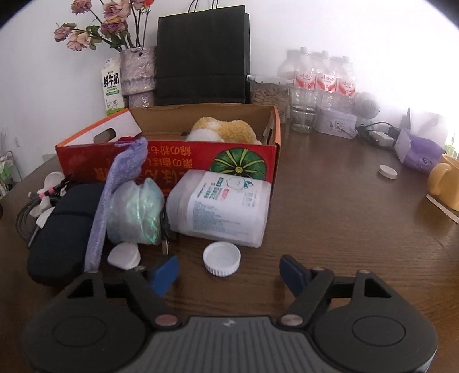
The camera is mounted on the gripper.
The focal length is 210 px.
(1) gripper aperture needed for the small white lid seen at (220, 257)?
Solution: 0.030 m
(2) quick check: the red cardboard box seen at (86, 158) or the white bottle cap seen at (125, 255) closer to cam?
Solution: the white bottle cap
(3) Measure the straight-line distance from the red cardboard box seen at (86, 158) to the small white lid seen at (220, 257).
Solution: 0.229 m
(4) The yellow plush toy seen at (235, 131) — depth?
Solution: 0.312 m
